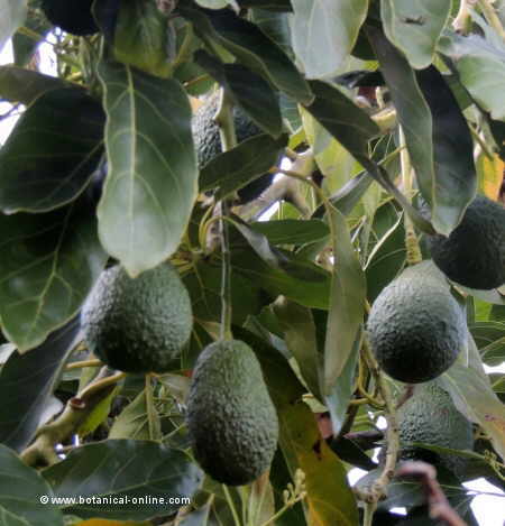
Question: Checking: how far is the green leaf at pixel x=145, y=167 from my camera right now? A rough figure will do. Spell it out.
Answer: one hundred five centimetres

Question: Is the brown branch at pixel x=69, y=420 nearer to the point the photo was taken from than the thin twig at pixel x=432, y=492? Return a boolean.
Answer: false

Question: Depth reading at the branch at pixel x=392, y=435? A rough figure will do. Spell it out.
Answer: one hundred thirty-seven centimetres

Question: Would you say the avocado stem at pixel x=226, y=274 sits under 200 centimetres away from the camera? Return a boolean.
Answer: true

Question: Range to the avocado at pixel x=231, y=414? A rough figure will do. Spell it out.
Answer: one hundred twelve centimetres

